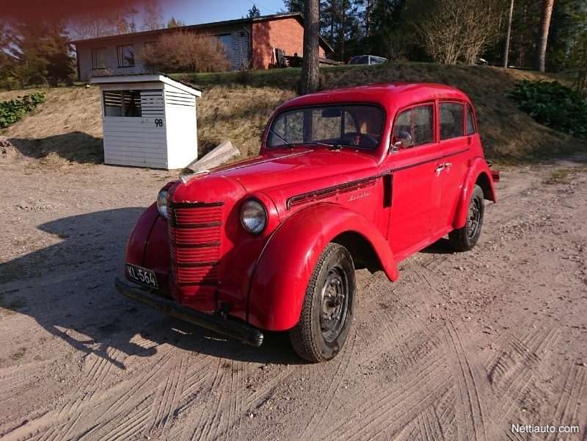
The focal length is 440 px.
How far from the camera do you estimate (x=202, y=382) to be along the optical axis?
2.97m

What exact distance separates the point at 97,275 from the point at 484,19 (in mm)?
19132

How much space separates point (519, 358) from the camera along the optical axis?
124 inches

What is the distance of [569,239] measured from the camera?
5.75m

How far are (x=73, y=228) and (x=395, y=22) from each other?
108ft

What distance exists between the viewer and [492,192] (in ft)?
19.5

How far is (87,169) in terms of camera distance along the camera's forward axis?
13.0 m

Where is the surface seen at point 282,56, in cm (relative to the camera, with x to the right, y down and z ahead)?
(-63, -967, 2617)

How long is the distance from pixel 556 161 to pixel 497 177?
8241mm

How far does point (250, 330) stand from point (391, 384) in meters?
1.01

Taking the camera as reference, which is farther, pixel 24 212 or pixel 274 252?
pixel 24 212

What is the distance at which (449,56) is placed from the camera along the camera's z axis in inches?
754

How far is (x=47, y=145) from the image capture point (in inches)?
623

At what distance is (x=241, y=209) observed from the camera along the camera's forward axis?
9.68 feet

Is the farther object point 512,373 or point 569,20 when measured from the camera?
point 569,20

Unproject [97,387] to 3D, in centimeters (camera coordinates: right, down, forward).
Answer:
(-128, 109, 290)

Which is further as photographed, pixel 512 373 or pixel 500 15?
pixel 500 15

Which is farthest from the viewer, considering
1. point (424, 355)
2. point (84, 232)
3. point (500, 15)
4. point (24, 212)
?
point (500, 15)

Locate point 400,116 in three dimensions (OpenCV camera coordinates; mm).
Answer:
(981, -954, 4078)

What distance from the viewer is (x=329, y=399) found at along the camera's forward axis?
2.78 metres

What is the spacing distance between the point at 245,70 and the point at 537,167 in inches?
462

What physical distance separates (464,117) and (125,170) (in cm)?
1027

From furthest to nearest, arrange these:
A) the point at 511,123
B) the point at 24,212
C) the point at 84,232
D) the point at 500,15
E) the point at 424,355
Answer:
the point at 500,15, the point at 511,123, the point at 24,212, the point at 84,232, the point at 424,355
